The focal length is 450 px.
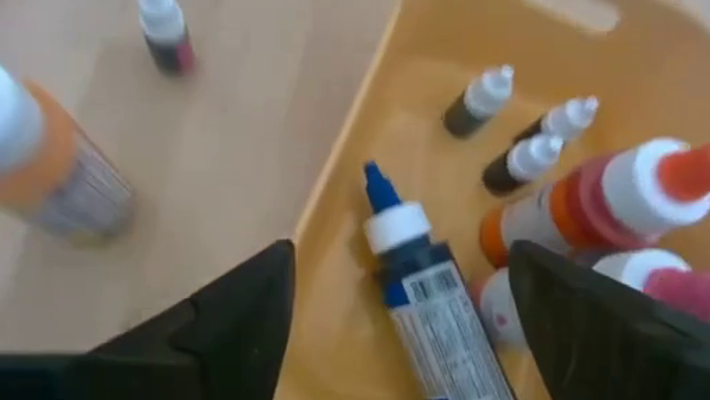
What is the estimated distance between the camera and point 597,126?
0.745ft

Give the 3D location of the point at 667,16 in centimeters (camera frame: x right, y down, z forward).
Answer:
(13.4, -7.9, 19.2)

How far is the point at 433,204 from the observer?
222mm

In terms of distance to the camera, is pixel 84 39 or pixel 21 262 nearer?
pixel 21 262

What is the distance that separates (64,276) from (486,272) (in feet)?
0.601

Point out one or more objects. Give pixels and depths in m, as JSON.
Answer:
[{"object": "blue-capped bottle", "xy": [435, 317], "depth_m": 0.169}, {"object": "orange bottle", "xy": [13, 144], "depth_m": 0.112}, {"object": "red-capped bottles", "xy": [618, 198], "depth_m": 0.141}]

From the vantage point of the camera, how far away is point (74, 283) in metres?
0.182

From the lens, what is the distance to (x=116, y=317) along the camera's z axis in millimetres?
182

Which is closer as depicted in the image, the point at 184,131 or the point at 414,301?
the point at 414,301

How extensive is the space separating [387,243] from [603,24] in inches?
5.55

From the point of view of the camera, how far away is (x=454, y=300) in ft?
0.565

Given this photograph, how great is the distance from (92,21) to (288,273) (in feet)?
0.622

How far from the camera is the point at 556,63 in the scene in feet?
0.752

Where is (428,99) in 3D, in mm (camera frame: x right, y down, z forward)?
(39, -53, 239)

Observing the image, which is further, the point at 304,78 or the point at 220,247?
the point at 304,78

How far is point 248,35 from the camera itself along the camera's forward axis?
230 millimetres

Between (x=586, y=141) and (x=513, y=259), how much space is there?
0.161 m

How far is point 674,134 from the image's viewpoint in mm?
186
